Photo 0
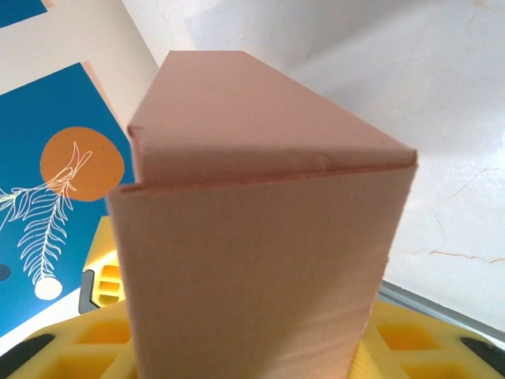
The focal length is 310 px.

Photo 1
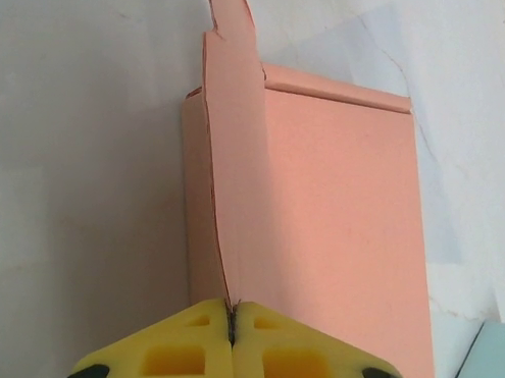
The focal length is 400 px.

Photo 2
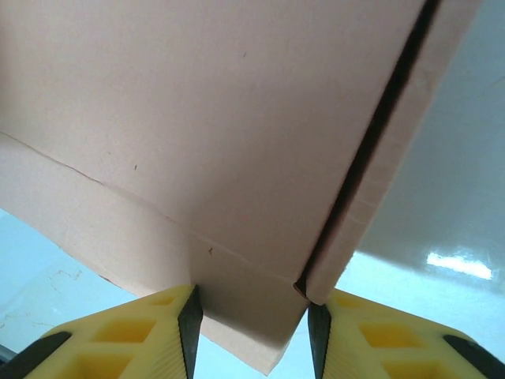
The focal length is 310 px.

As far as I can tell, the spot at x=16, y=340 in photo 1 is 10.8 cm from the camera.
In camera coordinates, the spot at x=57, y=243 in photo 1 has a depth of 11.7 cm.
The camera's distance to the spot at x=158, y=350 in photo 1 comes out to 7.1 cm.
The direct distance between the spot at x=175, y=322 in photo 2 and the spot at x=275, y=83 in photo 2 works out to 5.7 cm.
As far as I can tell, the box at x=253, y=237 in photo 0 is 4.6 cm from the camera.
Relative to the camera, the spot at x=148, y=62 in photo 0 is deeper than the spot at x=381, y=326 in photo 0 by 63.4 cm.
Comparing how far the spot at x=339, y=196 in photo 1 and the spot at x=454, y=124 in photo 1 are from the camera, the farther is the spot at x=454, y=124 in photo 1.
